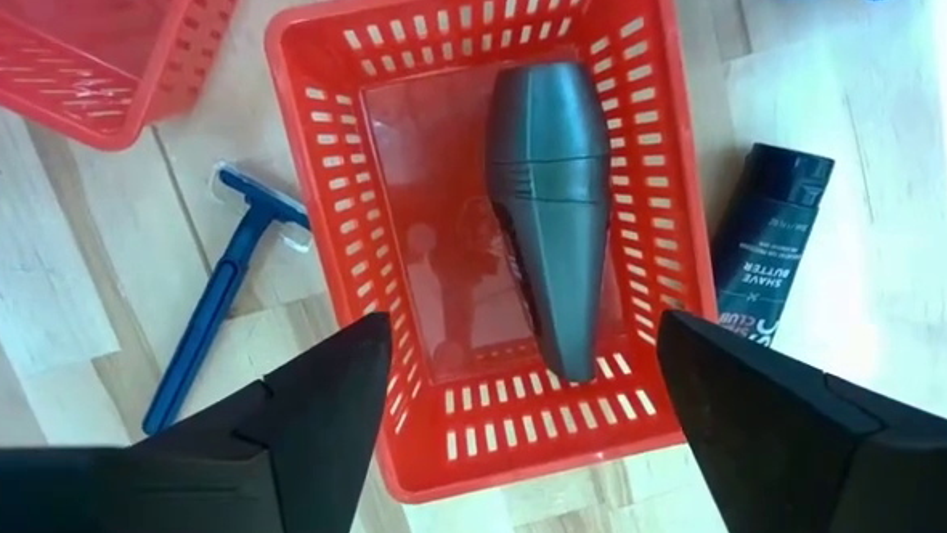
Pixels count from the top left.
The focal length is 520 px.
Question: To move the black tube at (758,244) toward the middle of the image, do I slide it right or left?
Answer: Left

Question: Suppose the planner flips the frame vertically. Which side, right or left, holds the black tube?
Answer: Right

